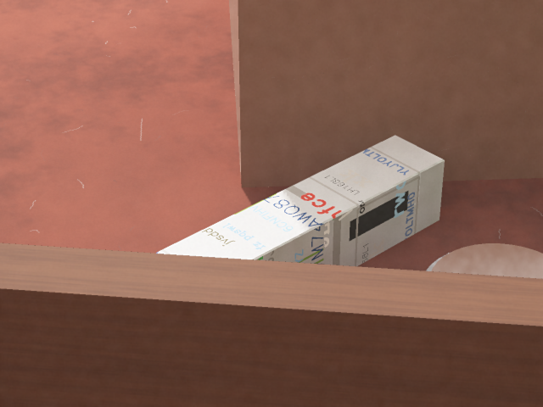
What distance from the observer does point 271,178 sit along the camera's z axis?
783 mm

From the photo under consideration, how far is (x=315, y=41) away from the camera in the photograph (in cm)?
73.3

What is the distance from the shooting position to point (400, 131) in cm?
76.9

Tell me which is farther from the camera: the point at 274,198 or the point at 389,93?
the point at 389,93

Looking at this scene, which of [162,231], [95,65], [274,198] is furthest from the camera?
[95,65]

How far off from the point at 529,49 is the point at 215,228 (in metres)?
0.224

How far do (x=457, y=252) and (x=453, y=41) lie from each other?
0.142 meters

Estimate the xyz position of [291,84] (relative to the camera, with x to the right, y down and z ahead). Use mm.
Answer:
(12, -72, 747)

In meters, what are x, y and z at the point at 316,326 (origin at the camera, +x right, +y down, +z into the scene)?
(0.012, 0.031, 0.317)

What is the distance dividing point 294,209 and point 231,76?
0.250 metres

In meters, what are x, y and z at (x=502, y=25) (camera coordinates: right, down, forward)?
(0.136, -0.105, 0.734)

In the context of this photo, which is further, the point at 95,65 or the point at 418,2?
the point at 95,65

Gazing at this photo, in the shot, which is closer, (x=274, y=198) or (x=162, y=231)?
(x=274, y=198)

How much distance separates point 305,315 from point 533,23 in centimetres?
46.3

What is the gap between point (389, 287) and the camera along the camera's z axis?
12.71 inches

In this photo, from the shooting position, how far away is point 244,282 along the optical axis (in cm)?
32.4

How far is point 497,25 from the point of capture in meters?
0.733

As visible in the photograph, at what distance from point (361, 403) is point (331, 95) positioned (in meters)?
0.439

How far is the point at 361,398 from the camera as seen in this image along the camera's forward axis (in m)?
0.329

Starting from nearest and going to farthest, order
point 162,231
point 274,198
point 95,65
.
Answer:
point 274,198 → point 162,231 → point 95,65

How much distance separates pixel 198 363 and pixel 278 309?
1.15 inches

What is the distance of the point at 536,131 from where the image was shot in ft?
2.543

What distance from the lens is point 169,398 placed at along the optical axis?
1.105ft
